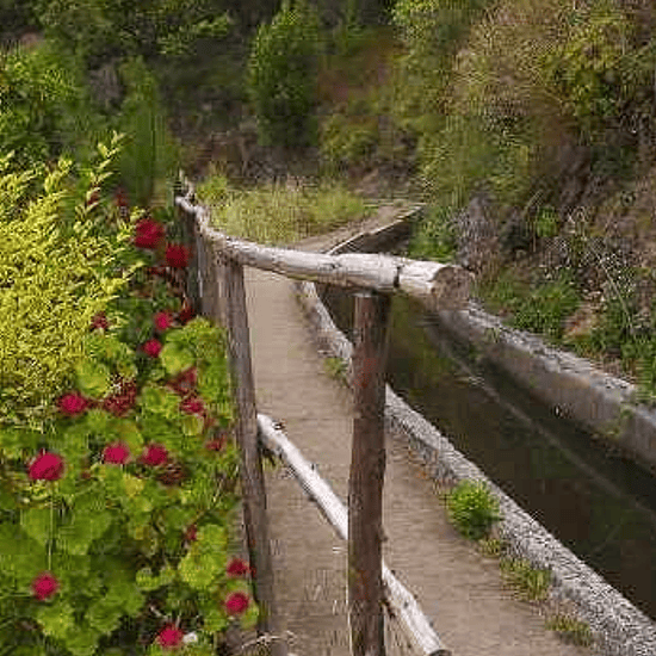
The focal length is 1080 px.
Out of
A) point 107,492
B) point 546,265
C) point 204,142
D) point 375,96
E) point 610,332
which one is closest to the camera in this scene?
point 107,492

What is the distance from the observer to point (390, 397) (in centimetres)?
912

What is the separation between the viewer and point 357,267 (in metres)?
3.40

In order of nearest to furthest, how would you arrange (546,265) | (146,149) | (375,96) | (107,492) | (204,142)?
1. (107,492)
2. (146,149)
3. (546,265)
4. (375,96)
5. (204,142)

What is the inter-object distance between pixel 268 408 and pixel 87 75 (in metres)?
30.6

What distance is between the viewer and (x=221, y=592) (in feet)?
12.5

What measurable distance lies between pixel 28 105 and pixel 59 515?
4.06m

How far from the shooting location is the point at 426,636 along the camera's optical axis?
331cm

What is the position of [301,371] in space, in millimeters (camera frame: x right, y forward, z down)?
(-266, 10712, 431)

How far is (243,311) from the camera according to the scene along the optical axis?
4.42 m

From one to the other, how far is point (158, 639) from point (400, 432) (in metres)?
4.89

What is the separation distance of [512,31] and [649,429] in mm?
6726

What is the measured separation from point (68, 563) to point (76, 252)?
1.84 metres

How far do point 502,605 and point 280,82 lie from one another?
93.2 feet

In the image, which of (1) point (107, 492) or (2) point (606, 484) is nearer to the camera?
(1) point (107, 492)

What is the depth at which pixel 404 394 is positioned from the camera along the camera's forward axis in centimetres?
1170

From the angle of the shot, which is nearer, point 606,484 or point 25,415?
point 25,415

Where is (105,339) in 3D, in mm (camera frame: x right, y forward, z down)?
(-846, 4110, 43)

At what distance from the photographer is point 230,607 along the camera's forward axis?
12.2ft

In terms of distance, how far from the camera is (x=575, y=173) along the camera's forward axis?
1338 cm

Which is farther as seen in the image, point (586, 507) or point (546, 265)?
point (546, 265)

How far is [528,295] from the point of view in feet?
42.5

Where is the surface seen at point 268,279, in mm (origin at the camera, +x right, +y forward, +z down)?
(-896, 16385, -733)
